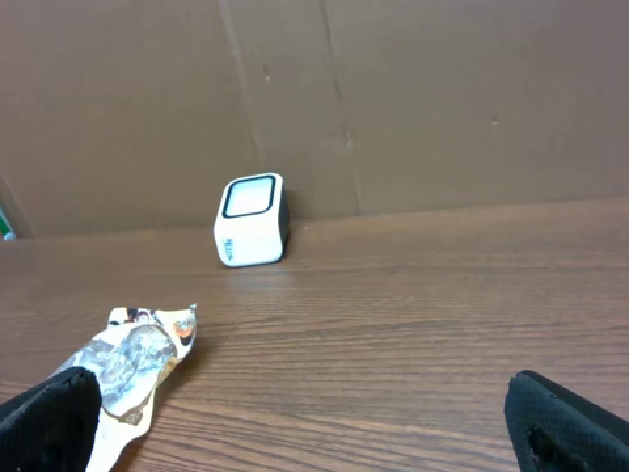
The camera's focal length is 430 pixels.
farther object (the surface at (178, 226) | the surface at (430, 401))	surface at (178, 226)
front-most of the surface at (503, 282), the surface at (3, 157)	surface at (503, 282)
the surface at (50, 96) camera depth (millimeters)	751
